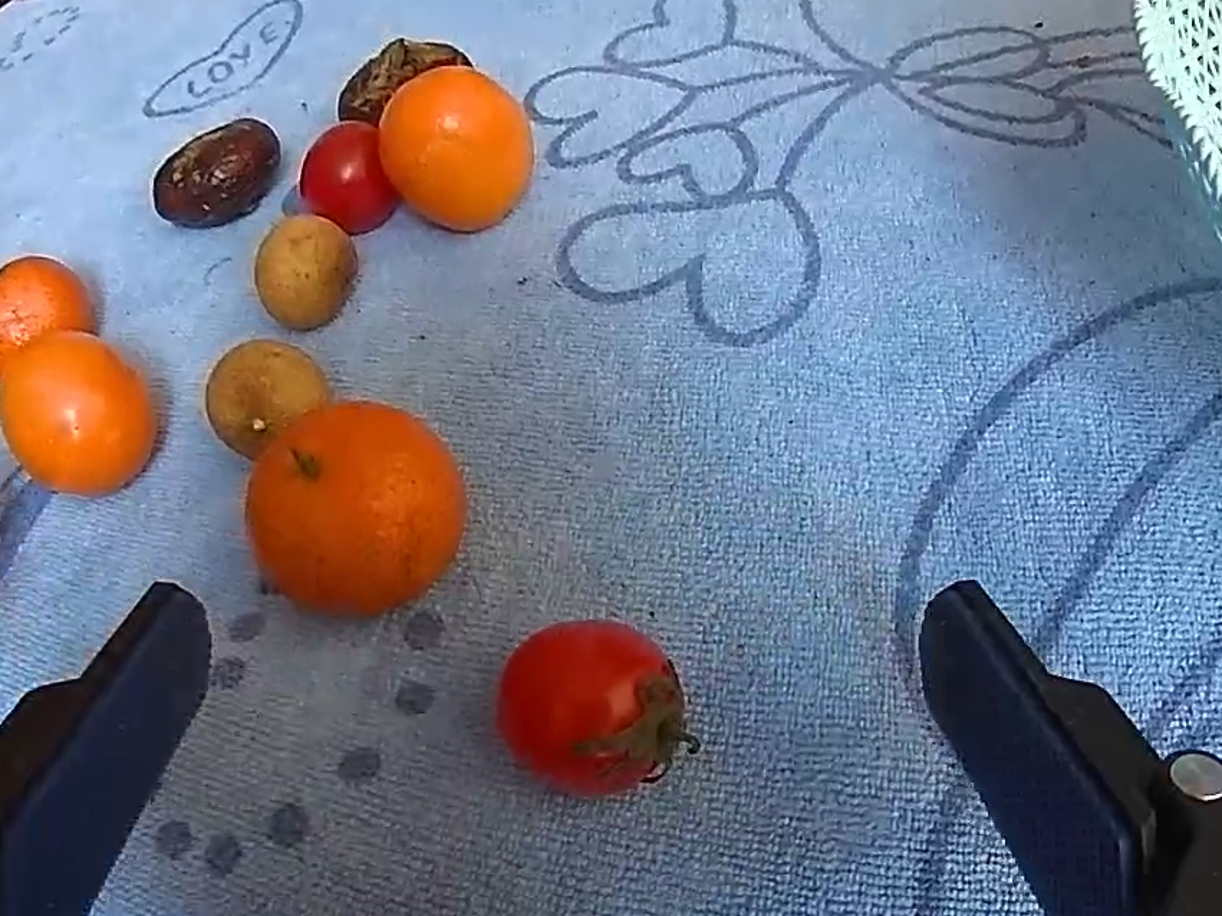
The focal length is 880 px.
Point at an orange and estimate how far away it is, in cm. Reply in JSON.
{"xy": [352, 503], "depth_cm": 13.7}
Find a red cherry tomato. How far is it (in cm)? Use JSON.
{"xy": [345, 184], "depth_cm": 21.9}
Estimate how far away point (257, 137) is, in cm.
24.5
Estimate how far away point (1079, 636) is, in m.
0.120
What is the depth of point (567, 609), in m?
0.146
